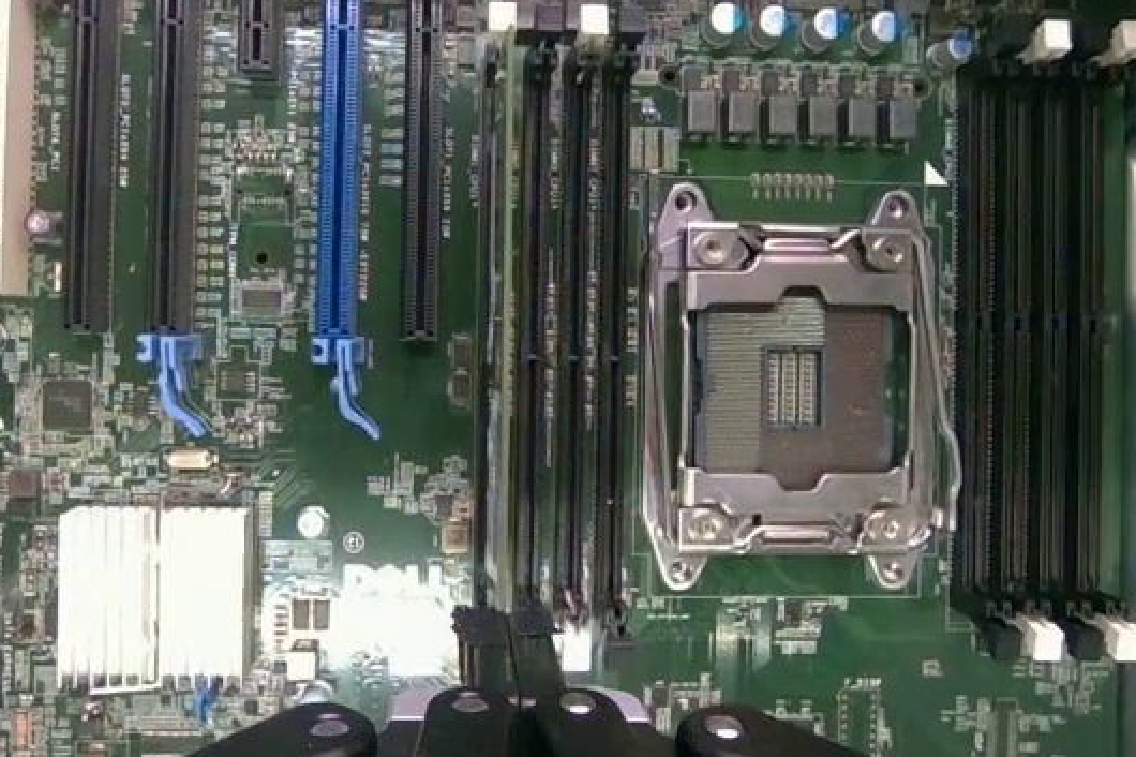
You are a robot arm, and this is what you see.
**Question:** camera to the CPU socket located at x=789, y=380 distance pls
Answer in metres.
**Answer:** Roughly 0.216 metres.

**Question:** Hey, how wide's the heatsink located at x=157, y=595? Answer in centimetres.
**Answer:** Roughly 4.4 centimetres.

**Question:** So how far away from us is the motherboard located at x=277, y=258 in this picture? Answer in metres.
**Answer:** Roughly 0.213 metres.

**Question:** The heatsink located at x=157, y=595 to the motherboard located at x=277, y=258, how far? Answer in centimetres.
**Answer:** Roughly 8.7 centimetres.

